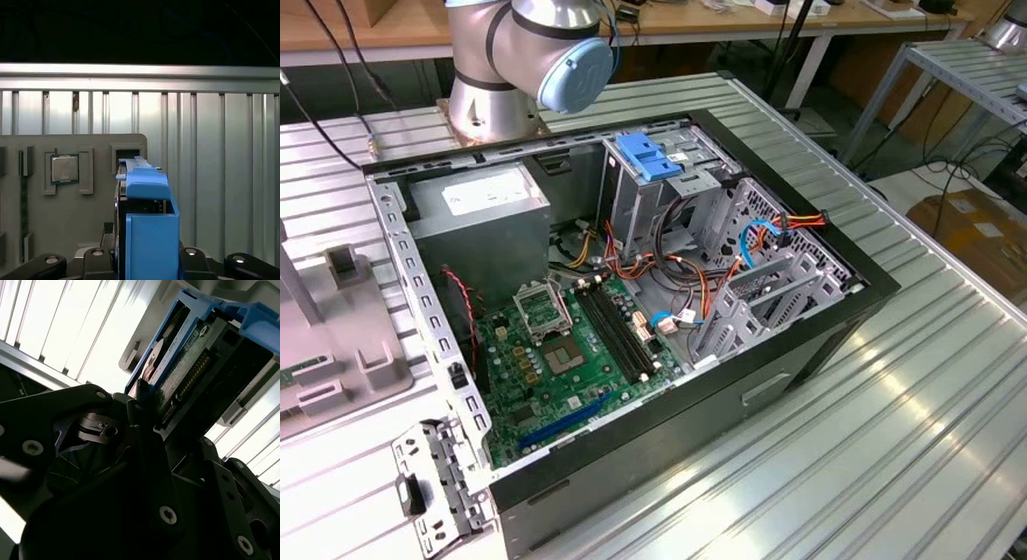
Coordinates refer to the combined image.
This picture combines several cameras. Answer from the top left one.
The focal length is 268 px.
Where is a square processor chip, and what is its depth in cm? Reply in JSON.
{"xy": [65, 167], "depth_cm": 33.8}
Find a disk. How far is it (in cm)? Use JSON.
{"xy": [143, 225], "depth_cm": 10.4}
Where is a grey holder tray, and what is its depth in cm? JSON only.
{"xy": [11, 198], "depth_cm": 34.2}
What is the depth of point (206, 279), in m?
0.088
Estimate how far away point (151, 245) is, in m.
0.103
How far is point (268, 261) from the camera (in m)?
0.368
